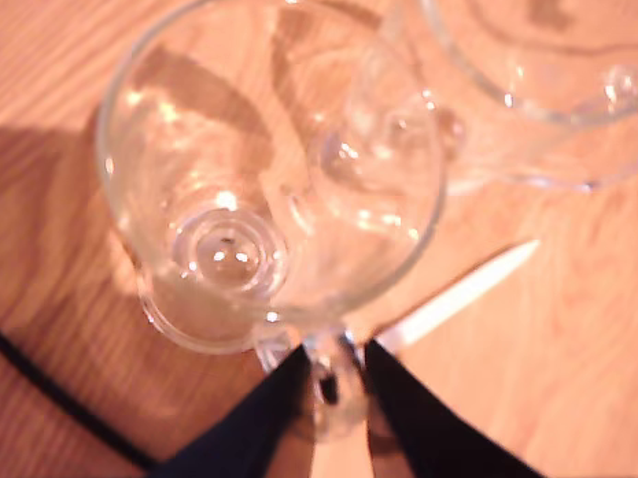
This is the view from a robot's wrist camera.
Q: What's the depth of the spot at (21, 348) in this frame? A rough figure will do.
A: 20 cm.
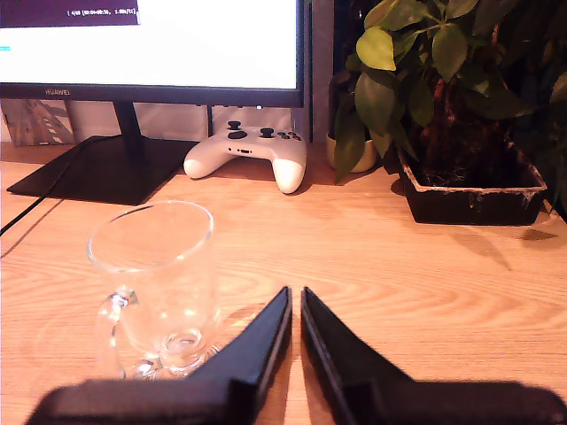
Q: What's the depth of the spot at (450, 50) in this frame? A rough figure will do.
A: 35 cm.
